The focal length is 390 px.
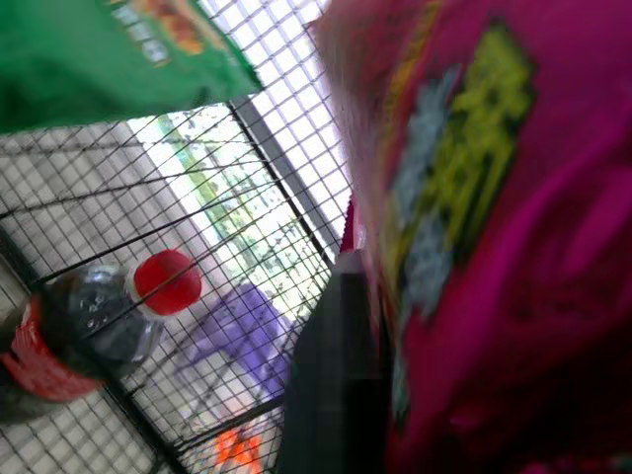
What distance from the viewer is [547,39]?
45mm

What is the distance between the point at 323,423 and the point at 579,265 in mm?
42

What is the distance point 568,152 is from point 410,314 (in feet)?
0.09

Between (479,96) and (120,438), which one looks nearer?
(479,96)

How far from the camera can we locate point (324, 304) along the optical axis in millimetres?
79

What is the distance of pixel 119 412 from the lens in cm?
33.4

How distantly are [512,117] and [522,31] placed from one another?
0.01m

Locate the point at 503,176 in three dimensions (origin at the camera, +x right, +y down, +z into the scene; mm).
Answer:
(22, -7, 45)

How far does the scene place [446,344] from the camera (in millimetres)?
47

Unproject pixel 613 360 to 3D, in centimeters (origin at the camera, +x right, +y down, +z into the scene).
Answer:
(3.1, 1.3, 4.0)

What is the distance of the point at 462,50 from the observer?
0.05 meters

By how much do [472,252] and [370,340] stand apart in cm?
2.8

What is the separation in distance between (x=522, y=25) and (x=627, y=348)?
38 millimetres

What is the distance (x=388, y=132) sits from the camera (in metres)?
0.06

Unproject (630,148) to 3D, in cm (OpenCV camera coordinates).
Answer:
(3.1, -0.8, 3.7)

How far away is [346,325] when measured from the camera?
7.1 centimetres

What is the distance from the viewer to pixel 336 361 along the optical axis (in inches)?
2.59

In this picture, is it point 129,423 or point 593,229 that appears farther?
point 129,423

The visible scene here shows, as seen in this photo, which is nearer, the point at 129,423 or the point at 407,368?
the point at 407,368

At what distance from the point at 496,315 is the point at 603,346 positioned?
11mm

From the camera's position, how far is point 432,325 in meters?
0.05
